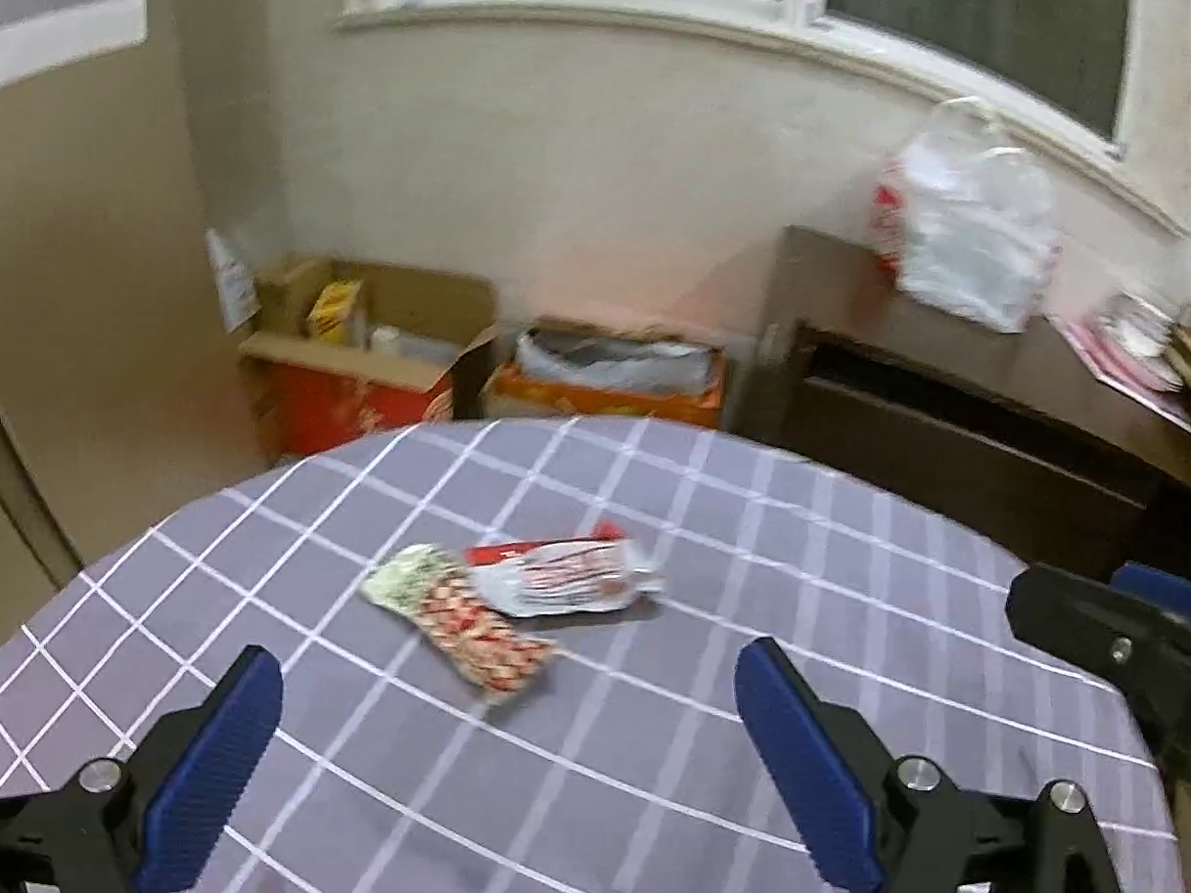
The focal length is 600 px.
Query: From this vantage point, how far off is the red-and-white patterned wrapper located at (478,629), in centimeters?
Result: 20.1
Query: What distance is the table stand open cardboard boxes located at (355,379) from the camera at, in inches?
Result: 41.4
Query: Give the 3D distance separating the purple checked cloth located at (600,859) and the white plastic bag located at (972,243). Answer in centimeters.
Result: 82.4
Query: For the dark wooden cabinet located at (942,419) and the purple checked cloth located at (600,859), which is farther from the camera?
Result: dark wooden cabinet
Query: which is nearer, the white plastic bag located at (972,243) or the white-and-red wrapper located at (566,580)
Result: white-and-red wrapper
